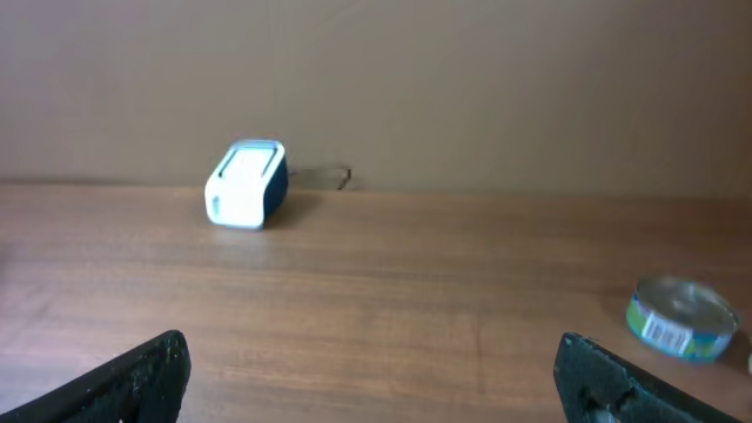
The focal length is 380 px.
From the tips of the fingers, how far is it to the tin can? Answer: 14.0 in
